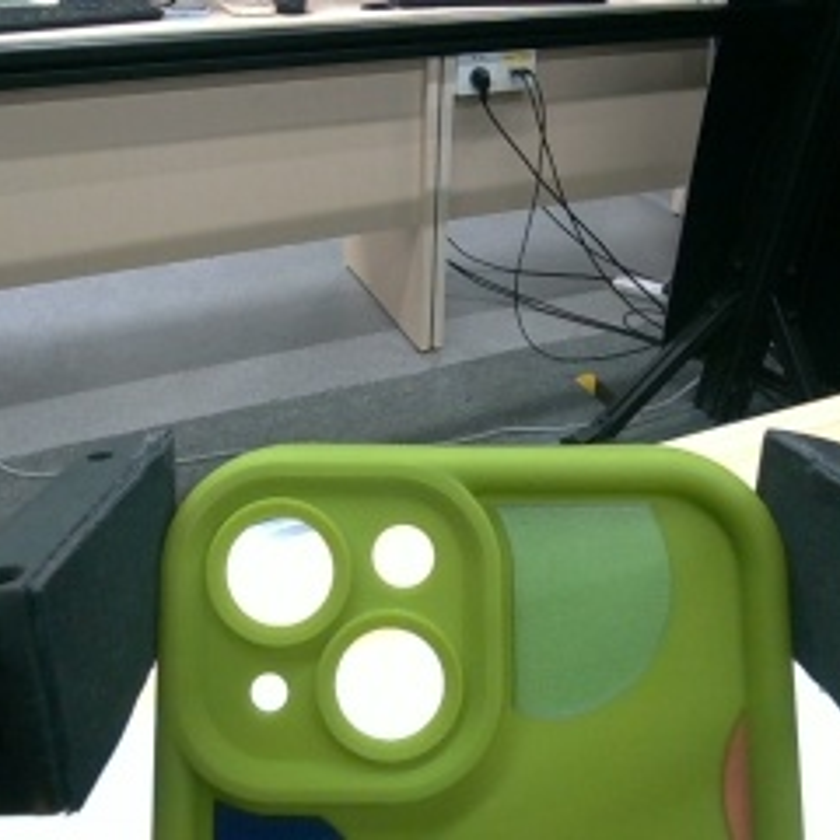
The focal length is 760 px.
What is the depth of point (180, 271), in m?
2.215
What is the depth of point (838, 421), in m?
0.533
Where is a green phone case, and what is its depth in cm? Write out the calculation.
Pixel: (470, 652)
Endpoints: (159, 642), (785, 642)
Size in the image = 785 - 159 = 626 px
Physical size: about 7.1 cm
Depth = focal length * physical size / size in the image = 760 * 7.1 / 626 = 8.6 cm
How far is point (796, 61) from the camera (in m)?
1.185
